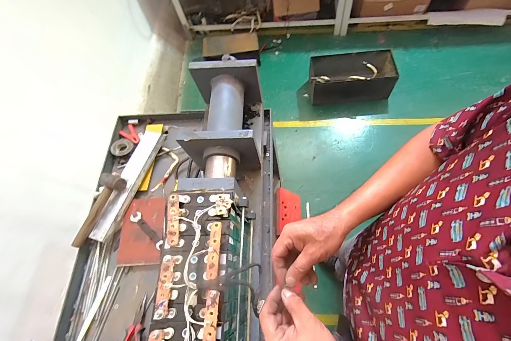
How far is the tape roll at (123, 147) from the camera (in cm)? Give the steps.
Edge pixels: (109, 147), (133, 147)
Real span across the view: about 8.8 cm
Span in the image = 133 - 109 = 24 px
Focal length: about 240 px
Depth = focal length * real span / span in the image = 240 * 8.8 / 24 = 88.0 cm
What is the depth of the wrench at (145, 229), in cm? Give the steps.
Edge pixels: (131, 214), (162, 246)
Real span across the view: about 14.4 cm
Span in the image = sqrt((162 - 131)^2 + (246 - 214)^2) = 45 px
Depth = focal length * real span / span in the image = 240 * 14.4 / 45 = 76.8 cm
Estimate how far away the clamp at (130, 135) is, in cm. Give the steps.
Edge pixels: (127, 125), (139, 141)
Real span across the view: about 7.8 cm
Span in the image = sqrt((139 - 127)^2 + (141 - 125)^2) = 20 px
Depth = focal length * real span / span in the image = 240 * 7.8 / 20 = 93.6 cm
